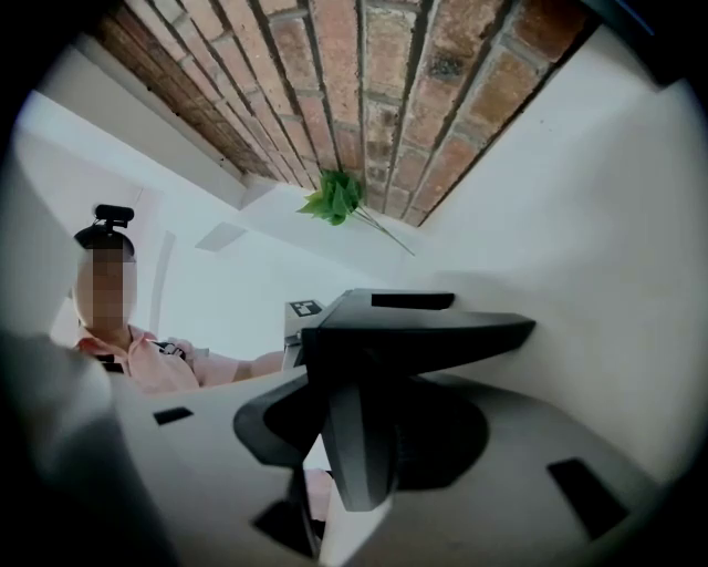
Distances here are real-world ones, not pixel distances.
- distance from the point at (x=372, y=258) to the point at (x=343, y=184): 23 cm
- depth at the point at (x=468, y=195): 21 cm
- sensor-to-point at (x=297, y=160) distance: 36 cm
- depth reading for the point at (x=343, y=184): 36 cm
